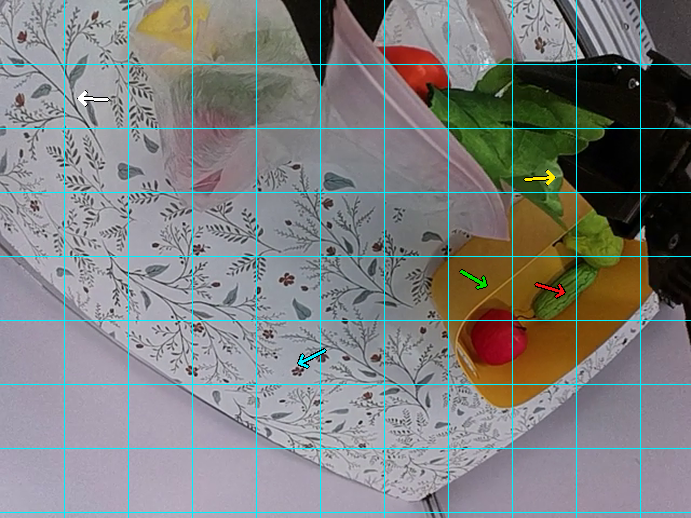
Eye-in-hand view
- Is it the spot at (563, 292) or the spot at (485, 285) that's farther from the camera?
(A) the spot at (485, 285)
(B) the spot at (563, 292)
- (B)
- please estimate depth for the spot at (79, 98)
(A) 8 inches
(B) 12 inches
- (B)
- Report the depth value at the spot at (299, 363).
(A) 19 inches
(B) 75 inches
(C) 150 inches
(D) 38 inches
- (A)
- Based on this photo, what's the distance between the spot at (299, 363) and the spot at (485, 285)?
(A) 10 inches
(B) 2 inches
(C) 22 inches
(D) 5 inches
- (A)
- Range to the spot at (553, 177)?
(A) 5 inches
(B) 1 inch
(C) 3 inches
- (A)
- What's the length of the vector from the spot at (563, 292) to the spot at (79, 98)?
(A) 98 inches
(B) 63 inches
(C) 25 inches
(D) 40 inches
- (C)
